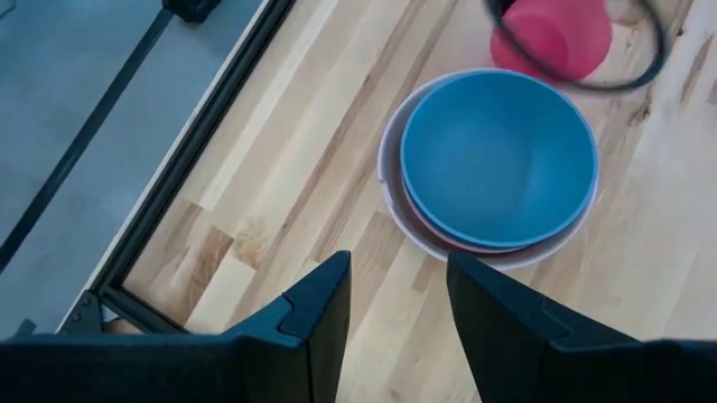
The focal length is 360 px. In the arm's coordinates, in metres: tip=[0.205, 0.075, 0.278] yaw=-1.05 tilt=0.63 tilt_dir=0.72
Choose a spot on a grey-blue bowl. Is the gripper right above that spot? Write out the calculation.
Grey-blue bowl: pixel (500, 157)
Going straight down, the gripper lands at: (411, 294)
Offset right in the picture ≈ 0.090 m
Offset up in the picture ≈ 0.126 m
Picture right, in the arm's axes = (cos(yaw), sin(yaw)) = (cos(-1.05), sin(-1.05)) = (0.498, -0.867)
Picture up, in the arm's axes = (-sin(yaw), cos(yaw)) = (0.867, 0.498)
Move = offset right × picture right + offset up × picture up = 0.090 × (0.498, -0.867) + 0.126 × (0.867, 0.498) = (0.154, -0.015) m
Goal = tip + move = (0.205, 0.075) + (0.154, -0.015) = (0.359, 0.060) m
Distance to move = √(0.154² + (-0.015)²) = 0.155 m
Lined up (within 0.02 m)? 0.155 ≥ 0.02, so no
